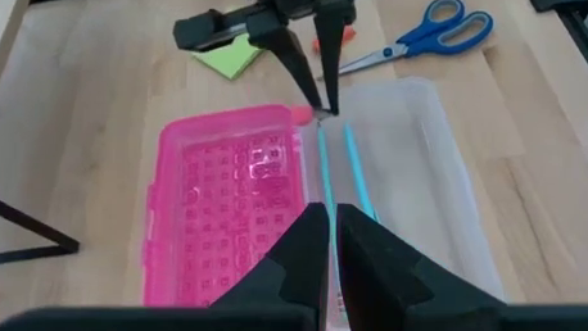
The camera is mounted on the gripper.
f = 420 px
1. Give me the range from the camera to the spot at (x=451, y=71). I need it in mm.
427mm.
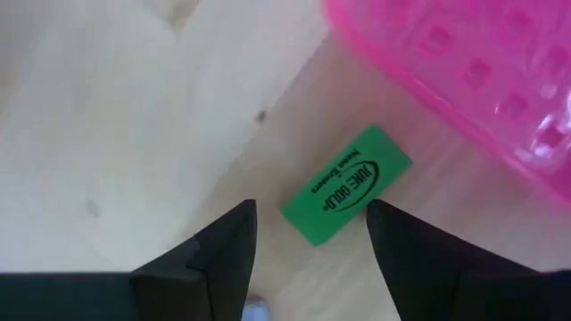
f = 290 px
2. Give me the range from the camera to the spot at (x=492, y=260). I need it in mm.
61mm.
